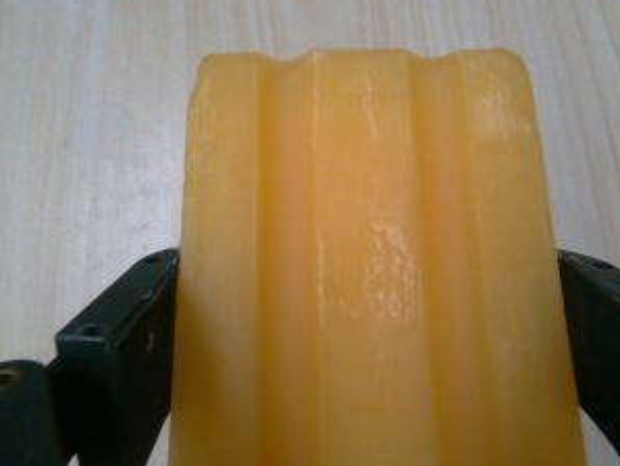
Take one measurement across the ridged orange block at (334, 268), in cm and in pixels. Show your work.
True size ≈ 6.5 cm
Edges: (182, 268), (556, 268)
Size in the image = 556 - 182 = 374 px
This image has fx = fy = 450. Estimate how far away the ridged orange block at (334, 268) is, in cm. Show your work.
Depth = focal length × true size / size in the image = 450 × 6.5 / 374 = 7.8 cm
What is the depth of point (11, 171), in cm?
18.3
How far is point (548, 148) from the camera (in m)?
0.181
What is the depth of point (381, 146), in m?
0.082
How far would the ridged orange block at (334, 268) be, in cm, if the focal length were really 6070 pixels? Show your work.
Depth = focal length × true size / size in the image = 6070 × 6.5 / 374 = 105.5 cm
